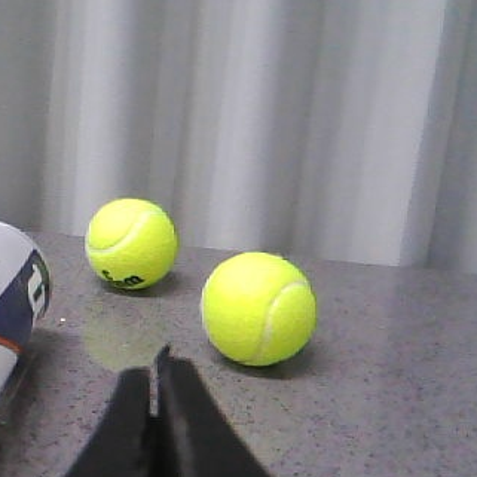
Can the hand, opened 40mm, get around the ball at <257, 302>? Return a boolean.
False
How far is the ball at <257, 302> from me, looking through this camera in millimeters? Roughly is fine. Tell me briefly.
Roughly 405mm from the viewpoint.
